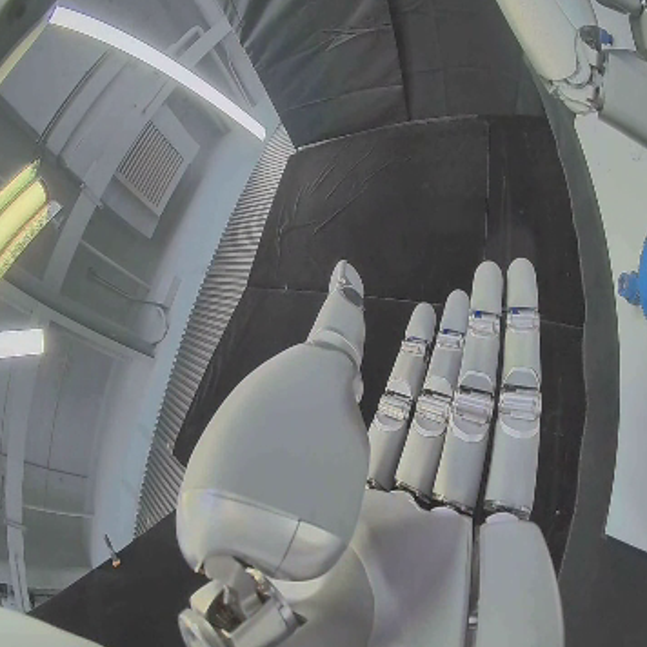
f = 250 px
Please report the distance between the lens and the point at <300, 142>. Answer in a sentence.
From the lens, the point at <300, 142> is about 133.2 centimeters away.
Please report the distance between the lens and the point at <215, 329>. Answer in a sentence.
From the lens, the point at <215, 329> is about 123.5 centimeters away.
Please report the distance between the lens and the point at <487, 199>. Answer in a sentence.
From the lens, the point at <487, 199> is about 67.3 centimeters away.
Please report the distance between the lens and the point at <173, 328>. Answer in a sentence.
From the lens, the point at <173, 328> is about 149.3 centimeters away.
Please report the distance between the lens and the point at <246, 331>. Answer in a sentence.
From the lens, the point at <246, 331> is about 104.3 centimeters away.
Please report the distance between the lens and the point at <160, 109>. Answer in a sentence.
From the lens, the point at <160, 109> is about 155.3 centimeters away.
